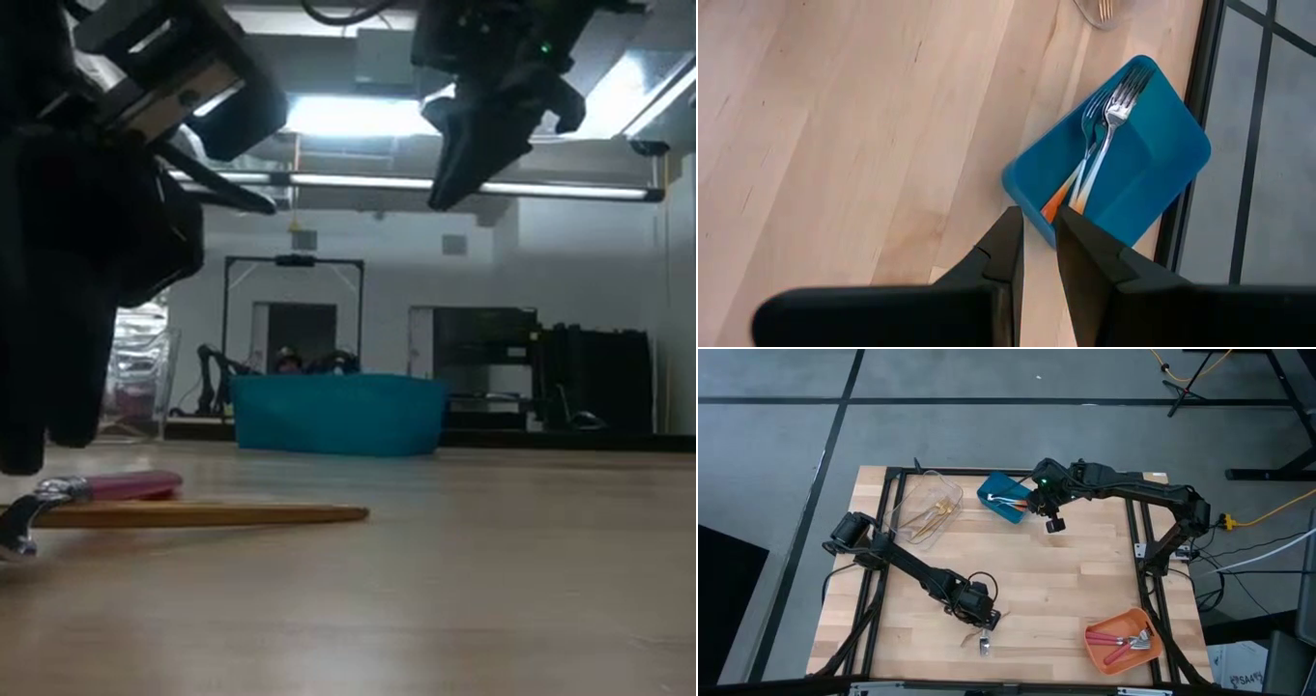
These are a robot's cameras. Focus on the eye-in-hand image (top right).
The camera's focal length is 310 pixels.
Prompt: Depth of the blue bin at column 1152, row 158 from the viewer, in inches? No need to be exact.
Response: 14 inches

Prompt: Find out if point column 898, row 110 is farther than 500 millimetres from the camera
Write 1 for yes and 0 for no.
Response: 0

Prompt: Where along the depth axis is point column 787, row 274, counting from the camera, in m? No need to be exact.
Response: 0.25 metres

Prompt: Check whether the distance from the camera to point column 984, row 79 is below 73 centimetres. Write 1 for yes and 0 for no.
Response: 1

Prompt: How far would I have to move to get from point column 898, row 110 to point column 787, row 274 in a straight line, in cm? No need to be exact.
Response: 16 centimetres

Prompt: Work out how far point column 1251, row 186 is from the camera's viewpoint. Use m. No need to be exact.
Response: 1.54 metres

